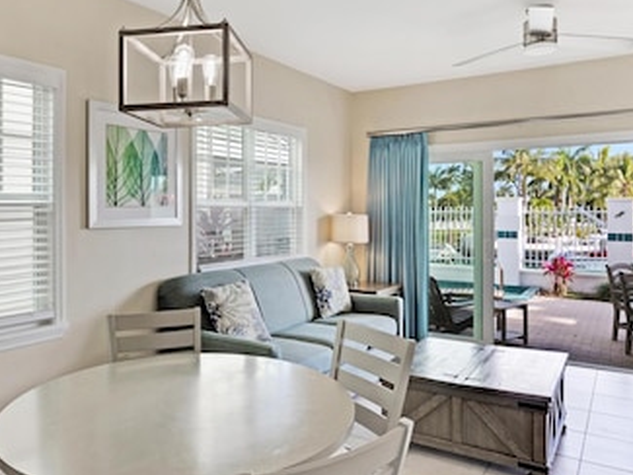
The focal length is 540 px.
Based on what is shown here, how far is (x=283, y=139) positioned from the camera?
482 cm

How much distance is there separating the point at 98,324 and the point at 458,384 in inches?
81.4

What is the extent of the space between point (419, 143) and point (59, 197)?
144 inches

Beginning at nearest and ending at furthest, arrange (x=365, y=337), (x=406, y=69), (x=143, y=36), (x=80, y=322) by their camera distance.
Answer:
1. (x=143, y=36)
2. (x=365, y=337)
3. (x=80, y=322)
4. (x=406, y=69)

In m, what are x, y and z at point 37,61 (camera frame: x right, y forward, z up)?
(-1.49, 2.71, 0.94)

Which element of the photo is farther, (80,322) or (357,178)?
(357,178)

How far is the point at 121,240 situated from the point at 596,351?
483 cm

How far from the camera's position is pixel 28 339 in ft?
8.90

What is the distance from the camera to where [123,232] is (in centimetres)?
324

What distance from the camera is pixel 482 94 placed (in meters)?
5.19

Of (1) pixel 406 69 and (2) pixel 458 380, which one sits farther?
(1) pixel 406 69

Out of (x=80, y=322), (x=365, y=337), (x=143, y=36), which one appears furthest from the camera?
(x=80, y=322)

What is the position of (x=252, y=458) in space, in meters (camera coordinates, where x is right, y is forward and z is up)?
(-0.17, 1.41, -0.56)

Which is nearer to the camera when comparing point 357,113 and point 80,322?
point 80,322

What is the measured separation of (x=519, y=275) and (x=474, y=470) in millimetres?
5753

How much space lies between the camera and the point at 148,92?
3.13 m

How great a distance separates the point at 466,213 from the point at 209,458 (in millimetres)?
4553

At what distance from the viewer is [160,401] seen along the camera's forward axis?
178 centimetres

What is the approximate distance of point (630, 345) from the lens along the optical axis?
227 inches

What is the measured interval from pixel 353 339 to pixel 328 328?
6.07 feet

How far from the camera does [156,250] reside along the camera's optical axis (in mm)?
3488

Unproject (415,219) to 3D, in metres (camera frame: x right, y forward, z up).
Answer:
(0.96, 5.50, 0.20)

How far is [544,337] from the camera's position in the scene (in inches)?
248
